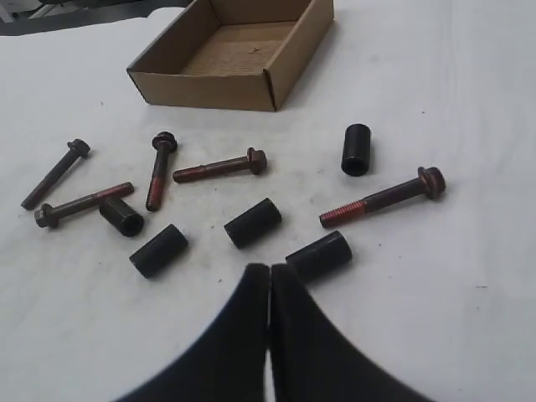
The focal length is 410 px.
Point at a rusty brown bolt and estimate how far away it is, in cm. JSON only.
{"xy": [164, 142], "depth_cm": 34.0}
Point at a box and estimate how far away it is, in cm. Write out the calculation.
Position in the image: (229, 54)
Edge pixels: (140, 55), (311, 55)
Apparent size = 311 − 140 = 171 px
Physical size ≈ 16.4 cm
Depth = focal length × physical size / apparent size = 410 × 16.4 / 171 = 39.3 cm
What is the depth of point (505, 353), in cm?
18.0
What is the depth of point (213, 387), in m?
0.06
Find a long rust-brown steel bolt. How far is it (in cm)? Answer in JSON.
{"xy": [254, 162], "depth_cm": 29.5}
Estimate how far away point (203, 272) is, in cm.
25.4
